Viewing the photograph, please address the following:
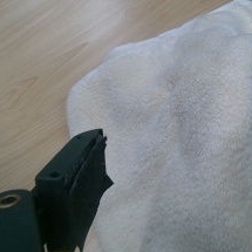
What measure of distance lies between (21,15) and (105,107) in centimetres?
21.5

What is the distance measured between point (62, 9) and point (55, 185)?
33.0cm

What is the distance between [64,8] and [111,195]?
0.267 m

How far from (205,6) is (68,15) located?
0.177 meters

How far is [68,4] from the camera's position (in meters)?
0.352

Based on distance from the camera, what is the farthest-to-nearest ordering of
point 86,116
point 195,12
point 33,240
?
point 195,12
point 86,116
point 33,240

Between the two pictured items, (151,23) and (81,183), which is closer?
(81,183)

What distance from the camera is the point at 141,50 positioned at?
0.227 metres

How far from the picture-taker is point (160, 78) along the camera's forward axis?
0.199 metres

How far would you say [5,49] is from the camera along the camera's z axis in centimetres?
32.0

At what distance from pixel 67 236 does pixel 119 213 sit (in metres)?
0.116

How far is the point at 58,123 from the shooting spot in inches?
10.23

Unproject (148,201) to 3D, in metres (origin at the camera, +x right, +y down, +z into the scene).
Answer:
(0.016, 0.052, 0.174)

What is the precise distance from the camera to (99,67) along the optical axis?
0.764ft

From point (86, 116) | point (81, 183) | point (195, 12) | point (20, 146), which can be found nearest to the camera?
point (81, 183)

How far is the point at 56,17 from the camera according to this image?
0.340m

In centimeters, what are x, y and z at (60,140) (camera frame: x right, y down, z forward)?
(-6.1, 1.3, 25.0)

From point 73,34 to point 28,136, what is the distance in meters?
0.140

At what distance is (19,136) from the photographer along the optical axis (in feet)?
0.847

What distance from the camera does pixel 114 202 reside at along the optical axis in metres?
0.187

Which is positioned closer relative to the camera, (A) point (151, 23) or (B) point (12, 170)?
(B) point (12, 170)

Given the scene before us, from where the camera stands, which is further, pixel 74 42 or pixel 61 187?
pixel 74 42

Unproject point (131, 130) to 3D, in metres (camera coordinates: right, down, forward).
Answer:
(0.005, 0.004, 0.197)
